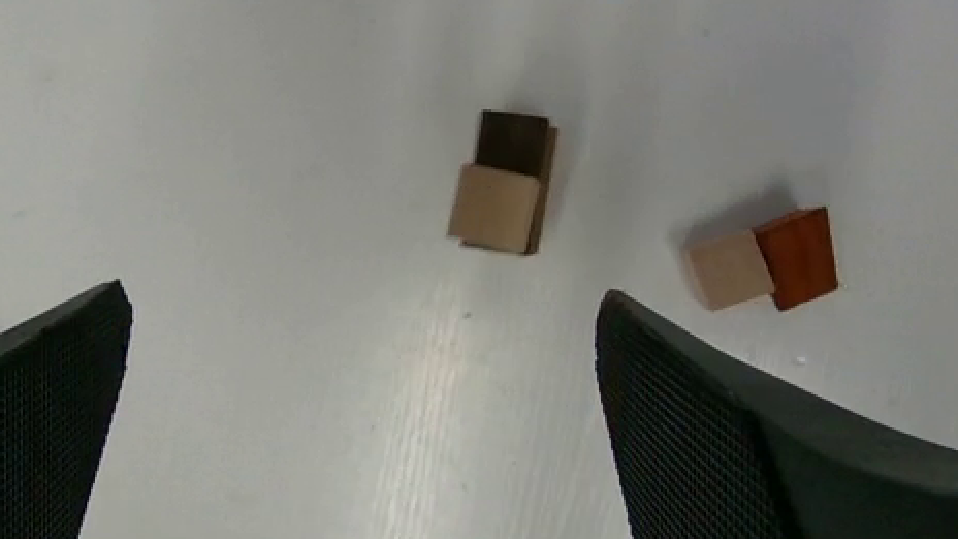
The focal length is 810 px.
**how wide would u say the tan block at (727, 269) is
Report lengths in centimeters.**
3.4 cm or so.

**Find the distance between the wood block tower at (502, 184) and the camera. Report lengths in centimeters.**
About 32.5 cm.

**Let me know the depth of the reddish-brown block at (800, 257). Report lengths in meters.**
0.368 m from the camera.

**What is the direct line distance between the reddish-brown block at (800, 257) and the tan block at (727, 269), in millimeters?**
32 mm

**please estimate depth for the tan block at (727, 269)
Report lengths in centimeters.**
Depth: 37.5 cm.

